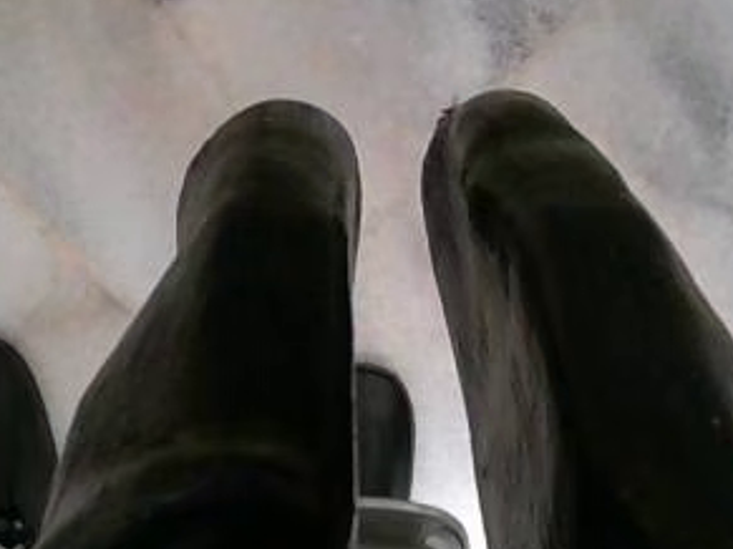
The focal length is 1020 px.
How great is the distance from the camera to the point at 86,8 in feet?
2.059

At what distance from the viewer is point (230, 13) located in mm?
631

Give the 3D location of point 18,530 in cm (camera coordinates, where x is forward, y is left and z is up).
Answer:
(52.2, 18.0, -13.3)

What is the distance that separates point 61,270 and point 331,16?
0.760ft

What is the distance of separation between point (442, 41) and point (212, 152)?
568mm

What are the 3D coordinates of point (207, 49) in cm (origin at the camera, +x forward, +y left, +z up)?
(63.1, 10.0, 14.0)

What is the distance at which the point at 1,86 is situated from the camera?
0.626 metres

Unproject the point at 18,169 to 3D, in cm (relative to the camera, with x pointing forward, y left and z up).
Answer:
(62.7, 21.6, 6.5)

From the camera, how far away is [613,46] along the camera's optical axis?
0.645m

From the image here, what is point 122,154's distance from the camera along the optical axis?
2.063 ft

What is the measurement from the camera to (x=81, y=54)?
2.059 feet

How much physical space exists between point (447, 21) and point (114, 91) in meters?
0.213

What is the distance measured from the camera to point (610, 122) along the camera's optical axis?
0.643 metres

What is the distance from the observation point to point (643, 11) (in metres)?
0.647

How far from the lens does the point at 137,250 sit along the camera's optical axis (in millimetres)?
631
